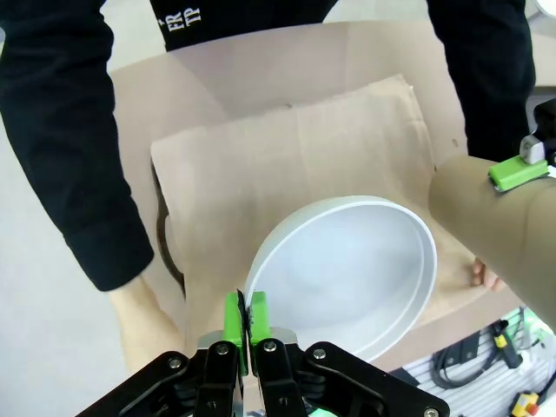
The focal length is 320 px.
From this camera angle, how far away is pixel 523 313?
655mm

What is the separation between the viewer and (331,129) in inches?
17.64

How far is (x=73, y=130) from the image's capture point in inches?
8.01

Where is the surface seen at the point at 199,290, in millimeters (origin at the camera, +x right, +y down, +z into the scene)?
(-103, 108, 436)

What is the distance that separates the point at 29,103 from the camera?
178 millimetres

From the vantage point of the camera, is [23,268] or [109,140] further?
[23,268]

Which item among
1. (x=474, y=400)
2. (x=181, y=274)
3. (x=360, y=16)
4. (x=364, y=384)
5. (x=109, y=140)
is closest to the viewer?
(x=364, y=384)

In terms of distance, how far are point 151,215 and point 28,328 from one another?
0.346m

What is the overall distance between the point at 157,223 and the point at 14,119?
0.842ft

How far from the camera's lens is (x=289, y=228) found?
0.147 metres

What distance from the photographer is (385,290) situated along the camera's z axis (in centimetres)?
18.0

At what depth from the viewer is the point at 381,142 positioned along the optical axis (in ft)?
1.483

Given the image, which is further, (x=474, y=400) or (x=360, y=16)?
(x=360, y=16)

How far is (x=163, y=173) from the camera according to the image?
0.425m

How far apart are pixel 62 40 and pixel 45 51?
0.017 metres

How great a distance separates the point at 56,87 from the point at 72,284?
1.201 feet

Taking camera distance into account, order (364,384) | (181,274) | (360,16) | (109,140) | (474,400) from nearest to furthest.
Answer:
(364,384) < (109,140) < (181,274) < (474,400) < (360,16)

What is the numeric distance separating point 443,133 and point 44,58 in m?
0.552

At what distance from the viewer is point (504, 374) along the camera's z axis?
0.657m

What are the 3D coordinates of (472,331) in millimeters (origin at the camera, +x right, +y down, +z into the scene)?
(381, 221, 485)

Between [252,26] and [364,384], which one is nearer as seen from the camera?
[364,384]

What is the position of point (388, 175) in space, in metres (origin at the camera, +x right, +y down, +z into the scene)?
(0.179, -0.061, 0.455)

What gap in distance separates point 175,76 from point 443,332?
2.046 ft
